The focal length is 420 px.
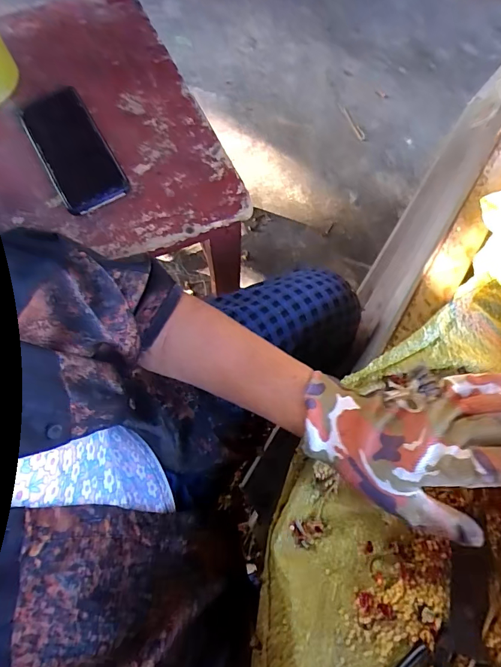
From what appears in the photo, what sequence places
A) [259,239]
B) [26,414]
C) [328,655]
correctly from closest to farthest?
[26,414] < [328,655] < [259,239]

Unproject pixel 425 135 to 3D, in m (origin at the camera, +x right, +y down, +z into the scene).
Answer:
(0.619, -0.702, 1.470)

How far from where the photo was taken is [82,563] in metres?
0.264

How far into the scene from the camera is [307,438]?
283 millimetres

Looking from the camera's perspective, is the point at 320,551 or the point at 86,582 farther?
the point at 320,551

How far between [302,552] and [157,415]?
18.3cm

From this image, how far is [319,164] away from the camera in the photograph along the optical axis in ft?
3.851

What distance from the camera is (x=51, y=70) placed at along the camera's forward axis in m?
0.512

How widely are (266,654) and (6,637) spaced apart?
20.9 centimetres

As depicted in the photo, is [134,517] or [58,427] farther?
[134,517]

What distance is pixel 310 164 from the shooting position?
1.177 meters

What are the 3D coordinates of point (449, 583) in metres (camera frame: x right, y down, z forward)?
(0.153, 0.192, 0.319)

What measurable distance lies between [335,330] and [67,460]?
0.295m

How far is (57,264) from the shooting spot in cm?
29.5

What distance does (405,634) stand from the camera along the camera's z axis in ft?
1.038

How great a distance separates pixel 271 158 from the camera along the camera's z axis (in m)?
1.148

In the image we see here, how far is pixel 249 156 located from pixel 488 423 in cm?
106.0

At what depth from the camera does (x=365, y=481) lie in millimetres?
266

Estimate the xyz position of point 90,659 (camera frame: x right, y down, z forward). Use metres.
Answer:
(-0.091, 0.186, 0.237)

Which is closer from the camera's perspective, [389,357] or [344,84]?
[389,357]

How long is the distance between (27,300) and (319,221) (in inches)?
36.12

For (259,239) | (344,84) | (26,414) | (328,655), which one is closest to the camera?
(26,414)
